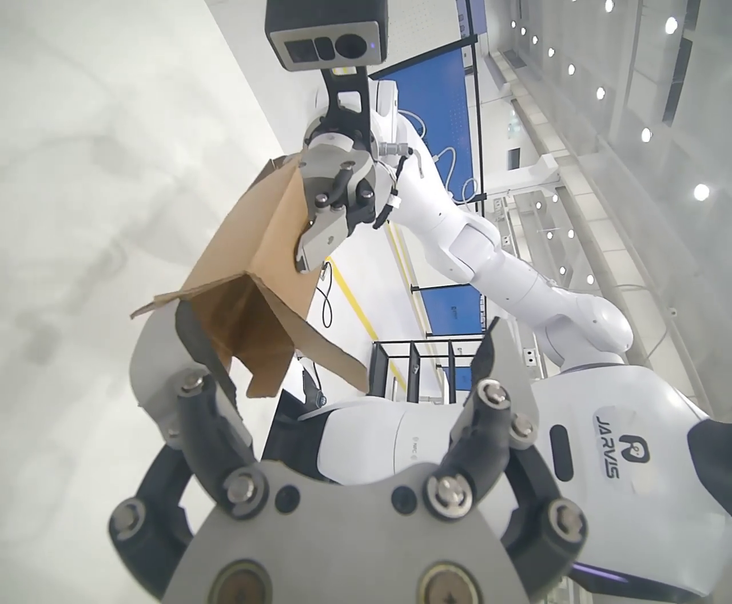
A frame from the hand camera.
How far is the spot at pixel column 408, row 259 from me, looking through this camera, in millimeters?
3974 mm
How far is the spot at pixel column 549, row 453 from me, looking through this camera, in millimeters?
349 mm
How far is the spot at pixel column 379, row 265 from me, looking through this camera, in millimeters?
3087 mm
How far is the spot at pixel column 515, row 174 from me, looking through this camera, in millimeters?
4949 mm
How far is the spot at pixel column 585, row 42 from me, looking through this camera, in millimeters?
3800 mm
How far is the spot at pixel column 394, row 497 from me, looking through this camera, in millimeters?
61 mm
